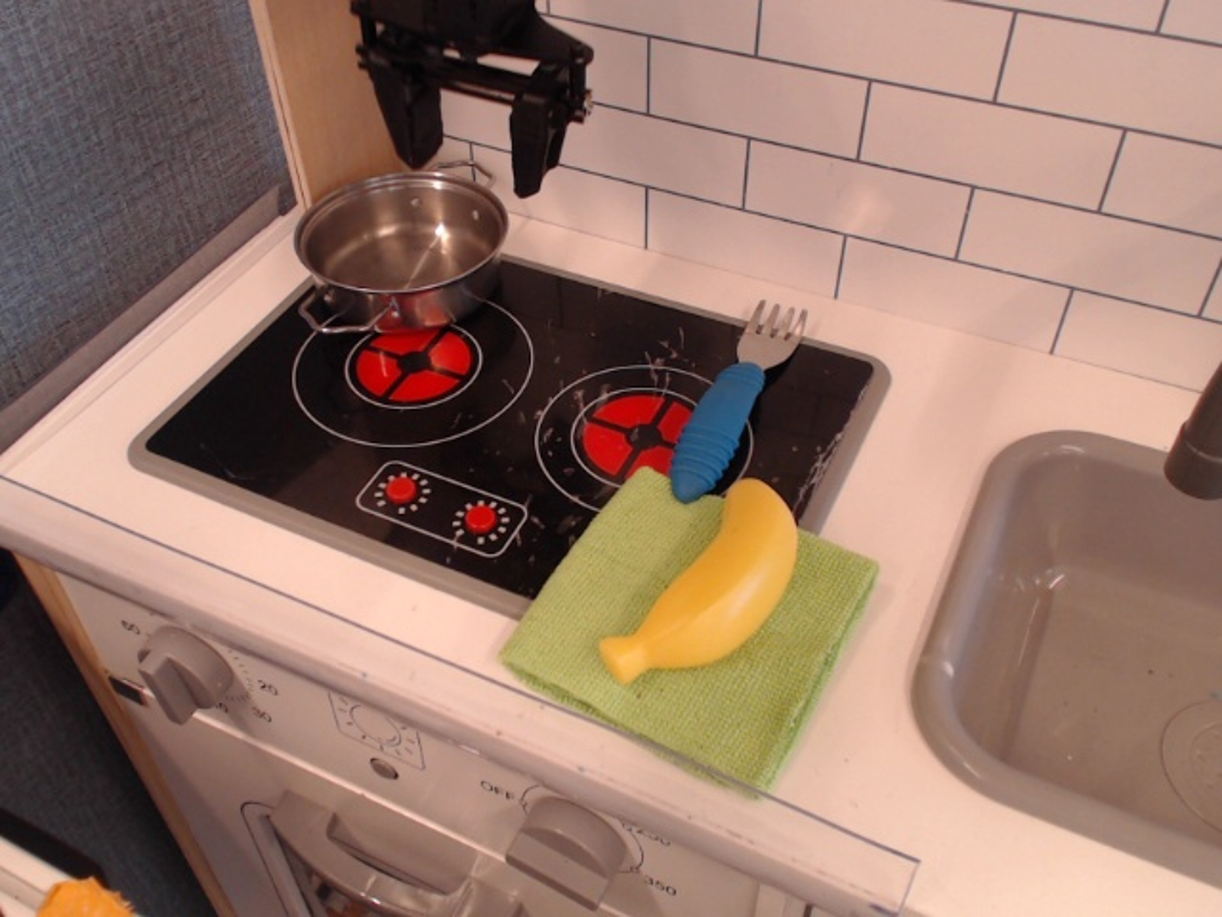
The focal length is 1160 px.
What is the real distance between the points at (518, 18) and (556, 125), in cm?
4.3
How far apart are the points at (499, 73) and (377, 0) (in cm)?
5.7
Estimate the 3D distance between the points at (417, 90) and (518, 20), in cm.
5.4
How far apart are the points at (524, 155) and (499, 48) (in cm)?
4.4
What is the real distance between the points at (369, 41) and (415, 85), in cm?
2.5
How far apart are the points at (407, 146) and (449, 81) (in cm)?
3.7
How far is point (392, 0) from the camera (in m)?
0.466
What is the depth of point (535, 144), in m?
0.464
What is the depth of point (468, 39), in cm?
44.4
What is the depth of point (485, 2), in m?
0.432
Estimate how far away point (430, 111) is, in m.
0.499
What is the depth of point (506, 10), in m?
0.449
